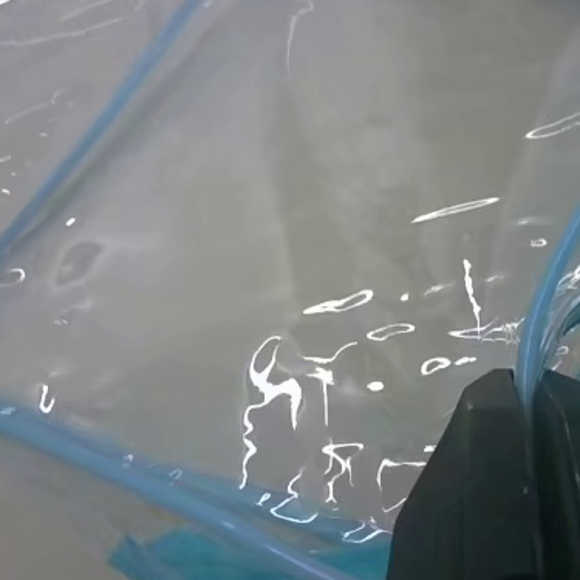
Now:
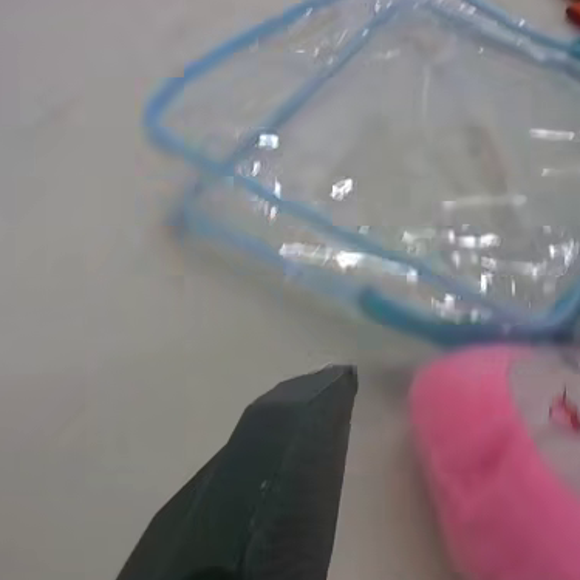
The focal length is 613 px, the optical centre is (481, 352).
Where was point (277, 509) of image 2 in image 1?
on the gripper
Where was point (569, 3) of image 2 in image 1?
out of view
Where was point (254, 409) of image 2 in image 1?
on the gripper
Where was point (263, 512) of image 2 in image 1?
on the gripper
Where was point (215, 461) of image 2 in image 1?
on the gripper
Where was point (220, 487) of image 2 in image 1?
on the gripper
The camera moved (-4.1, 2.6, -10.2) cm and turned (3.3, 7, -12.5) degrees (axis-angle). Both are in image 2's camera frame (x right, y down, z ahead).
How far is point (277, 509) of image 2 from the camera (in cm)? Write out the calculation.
Same point in image 1: it moves with the camera, so can't triangulate
Depth by eye: about 6.5 cm
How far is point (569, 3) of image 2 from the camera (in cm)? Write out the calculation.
Same point in image 1: out of view, so can't triangulate
Depth by eye: about 42.0 cm
